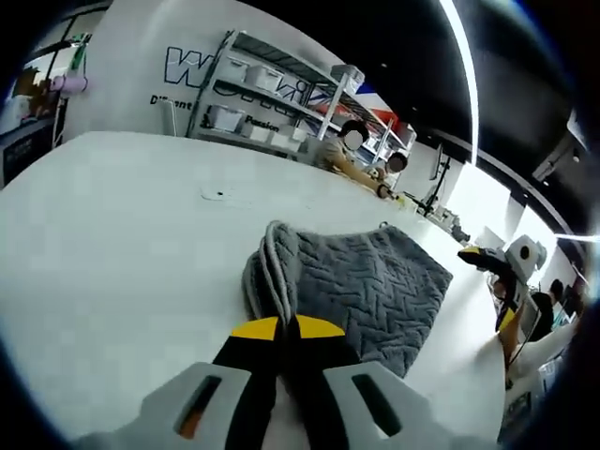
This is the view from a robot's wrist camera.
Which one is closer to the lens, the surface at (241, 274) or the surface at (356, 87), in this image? The surface at (241, 274).
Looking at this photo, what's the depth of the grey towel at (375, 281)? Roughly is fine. Approx. 19 centimeters.
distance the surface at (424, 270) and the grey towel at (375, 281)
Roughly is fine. Approx. 15 centimeters.
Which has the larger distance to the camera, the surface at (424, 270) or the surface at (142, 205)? The surface at (424, 270).
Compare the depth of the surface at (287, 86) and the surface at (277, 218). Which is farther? The surface at (287, 86).
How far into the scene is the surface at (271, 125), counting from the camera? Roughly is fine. Approx. 262 centimeters.
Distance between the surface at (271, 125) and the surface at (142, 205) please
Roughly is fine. Approx. 283 centimeters.
